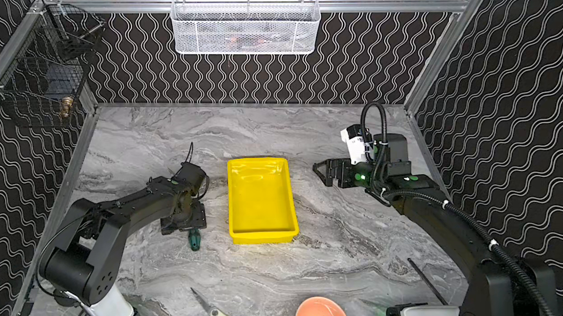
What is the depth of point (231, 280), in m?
0.847
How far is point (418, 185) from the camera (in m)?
0.617
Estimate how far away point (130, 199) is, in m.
0.573
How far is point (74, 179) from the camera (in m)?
1.052
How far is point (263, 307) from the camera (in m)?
0.807
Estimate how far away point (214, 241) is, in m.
0.911
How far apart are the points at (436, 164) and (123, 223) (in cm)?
105.8
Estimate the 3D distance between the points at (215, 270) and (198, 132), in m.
0.467
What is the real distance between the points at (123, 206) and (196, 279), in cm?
40.2
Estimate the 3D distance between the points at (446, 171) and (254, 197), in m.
0.621
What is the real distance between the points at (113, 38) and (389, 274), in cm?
104.6
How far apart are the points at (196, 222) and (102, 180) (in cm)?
37.0
